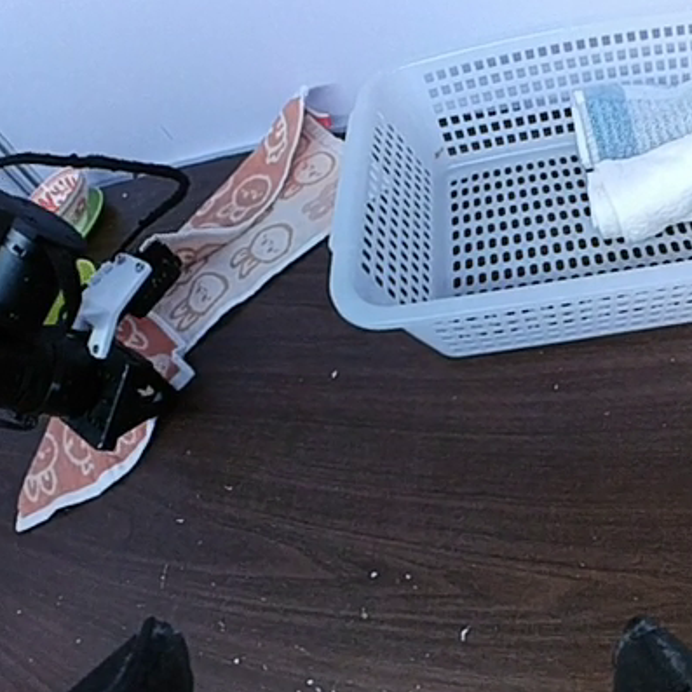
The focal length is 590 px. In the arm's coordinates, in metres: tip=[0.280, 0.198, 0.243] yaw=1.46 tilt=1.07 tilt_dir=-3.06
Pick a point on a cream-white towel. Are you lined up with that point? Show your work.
Cream-white towel: pixel (691, 176)
Where the gripper would land, going straight down: (544, 687)
Gap right in the image ≈ 0.146 m
Gap up in the image ≈ 0.269 m
Image right, in the arm's axes = (cos(yaw), sin(yaw)) = (cos(1.46), sin(1.46)) = (0.111, 0.994)
Image up, in the arm's axes = (-sin(yaw), cos(yaw)) = (-0.994, 0.111)
Move = gap right * image right + gap up * image up = 0.146 * (0.111, 0.994) + 0.269 * (-0.994, 0.111) = (-0.251, 0.175) m
New position = tip + move = (0.280, 0.198) + (-0.251, 0.175) = (0.029, 0.373) m
Length of the move = sqrt((-0.251)^2 + 0.175^2) = 0.306 m
Lined up (within 0.02 m)? 0.306 >= 0.02, so no
